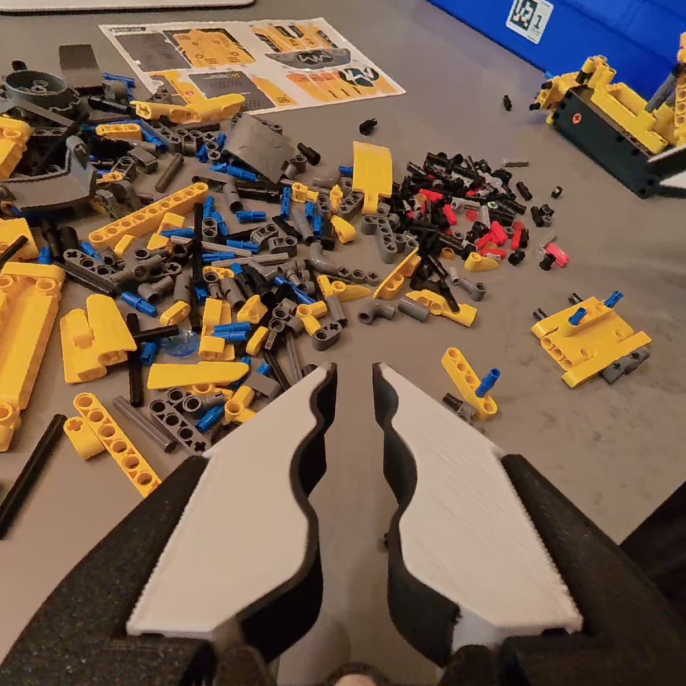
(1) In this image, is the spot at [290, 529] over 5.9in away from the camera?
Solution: Nope.
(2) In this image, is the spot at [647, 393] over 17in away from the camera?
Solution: Nope.
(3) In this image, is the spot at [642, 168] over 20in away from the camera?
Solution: Nope.
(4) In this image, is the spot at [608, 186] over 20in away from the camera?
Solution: Nope.
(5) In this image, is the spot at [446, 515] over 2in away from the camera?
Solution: Yep.
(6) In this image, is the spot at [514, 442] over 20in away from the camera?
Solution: Nope.
